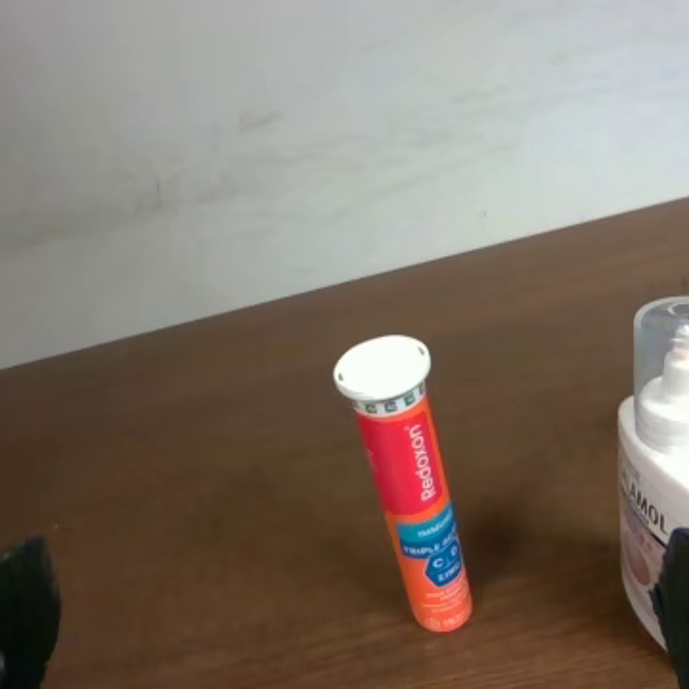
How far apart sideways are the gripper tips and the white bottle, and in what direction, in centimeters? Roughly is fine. 10 right
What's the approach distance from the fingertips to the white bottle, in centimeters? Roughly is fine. 9
